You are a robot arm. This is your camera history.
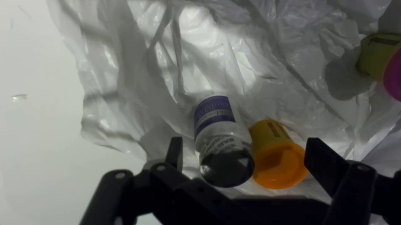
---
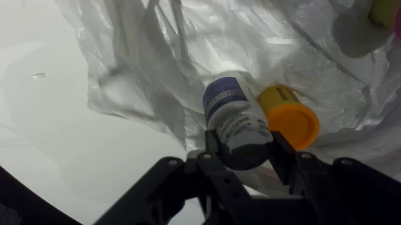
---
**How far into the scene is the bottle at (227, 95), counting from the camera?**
164 millimetres

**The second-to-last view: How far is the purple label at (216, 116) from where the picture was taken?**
183 millimetres

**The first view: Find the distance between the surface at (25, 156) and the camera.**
261 millimetres

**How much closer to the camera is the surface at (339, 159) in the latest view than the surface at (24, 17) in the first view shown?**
69 millimetres

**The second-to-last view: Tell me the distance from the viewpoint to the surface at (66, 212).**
312 millimetres

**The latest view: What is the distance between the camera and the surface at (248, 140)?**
142 millimetres

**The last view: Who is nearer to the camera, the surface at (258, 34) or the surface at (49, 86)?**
the surface at (258, 34)

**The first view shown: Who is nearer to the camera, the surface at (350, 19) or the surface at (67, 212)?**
the surface at (350, 19)

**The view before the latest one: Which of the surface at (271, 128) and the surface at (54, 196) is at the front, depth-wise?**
the surface at (271, 128)

